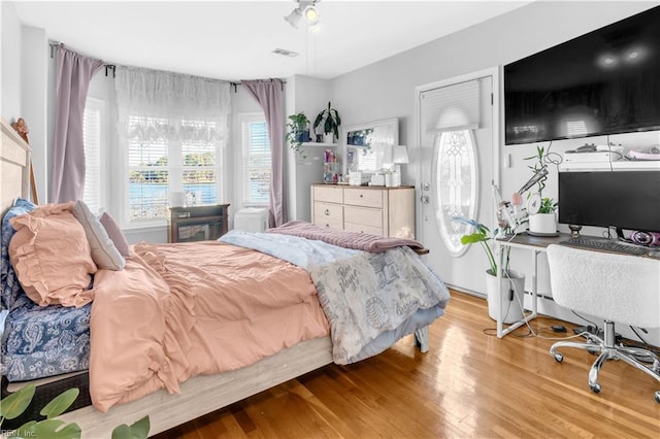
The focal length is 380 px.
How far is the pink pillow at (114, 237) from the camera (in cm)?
220.1
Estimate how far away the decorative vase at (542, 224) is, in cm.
278.7
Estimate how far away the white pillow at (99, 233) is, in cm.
182.7
